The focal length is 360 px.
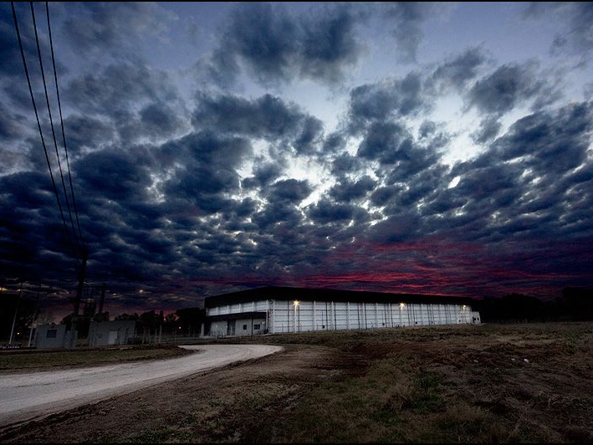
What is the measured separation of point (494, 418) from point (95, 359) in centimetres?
3157

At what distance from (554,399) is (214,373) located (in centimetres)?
1711

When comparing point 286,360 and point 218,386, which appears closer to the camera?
point 218,386

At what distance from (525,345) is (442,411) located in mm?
22897

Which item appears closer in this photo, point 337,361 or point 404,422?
point 404,422

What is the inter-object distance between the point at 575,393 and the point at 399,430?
36.8 ft

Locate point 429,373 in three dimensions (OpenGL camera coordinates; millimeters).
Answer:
(7107, -8157, -19614)

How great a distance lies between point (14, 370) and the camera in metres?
23.6

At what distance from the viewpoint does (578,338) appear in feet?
128

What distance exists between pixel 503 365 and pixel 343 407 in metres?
13.4

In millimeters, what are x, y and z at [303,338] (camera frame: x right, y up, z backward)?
(938, -17604, -54366)

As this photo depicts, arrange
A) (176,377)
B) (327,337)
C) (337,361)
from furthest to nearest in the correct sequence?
(327,337) → (337,361) → (176,377)

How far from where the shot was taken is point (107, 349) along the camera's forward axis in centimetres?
4610

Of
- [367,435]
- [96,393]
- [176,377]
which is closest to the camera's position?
[367,435]

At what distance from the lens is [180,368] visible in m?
25.0

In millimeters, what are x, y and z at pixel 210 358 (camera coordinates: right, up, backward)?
(-7692, -12170, -31764)

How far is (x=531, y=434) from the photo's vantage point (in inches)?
474

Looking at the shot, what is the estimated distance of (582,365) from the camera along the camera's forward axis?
22638mm

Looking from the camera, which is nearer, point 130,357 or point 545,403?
point 545,403

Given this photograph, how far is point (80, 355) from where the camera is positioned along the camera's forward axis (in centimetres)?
3674

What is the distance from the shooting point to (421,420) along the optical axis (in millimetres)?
12388

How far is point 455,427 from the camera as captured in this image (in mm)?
11891

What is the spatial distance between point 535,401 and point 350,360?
1395cm
